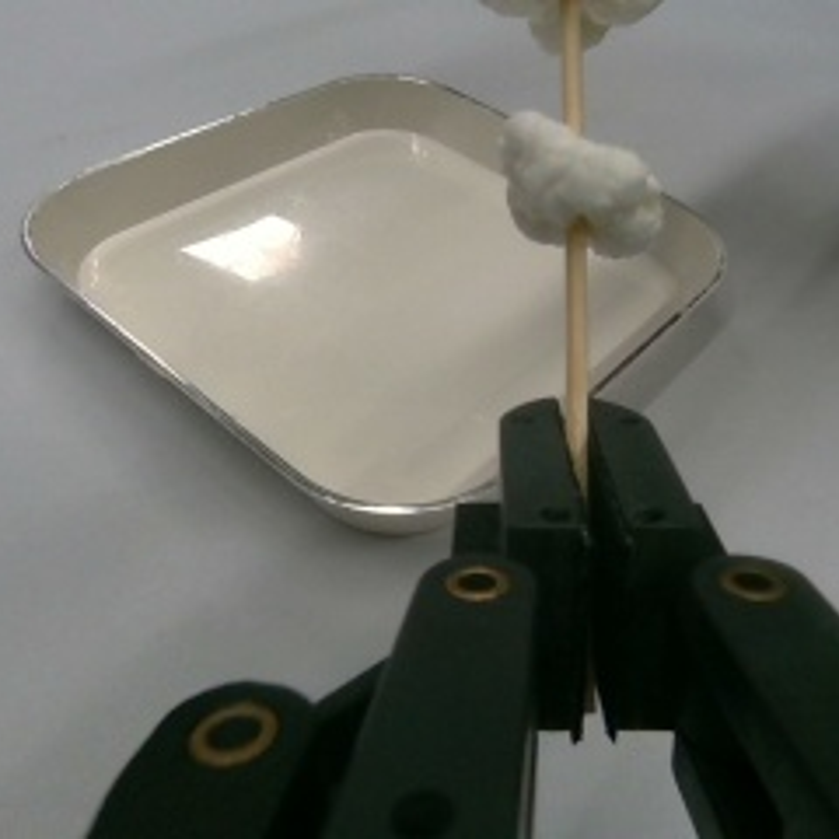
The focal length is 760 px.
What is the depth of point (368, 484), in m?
0.171
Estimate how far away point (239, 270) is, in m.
0.215
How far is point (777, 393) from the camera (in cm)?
20.9
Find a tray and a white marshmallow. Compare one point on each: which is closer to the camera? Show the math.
Tray: pixel (295, 253), depth ≈ 22.2 cm
White marshmallow: pixel (578, 180), depth ≈ 10.3 cm
Depths: 10.3 < 22.2
Answer: white marshmallow
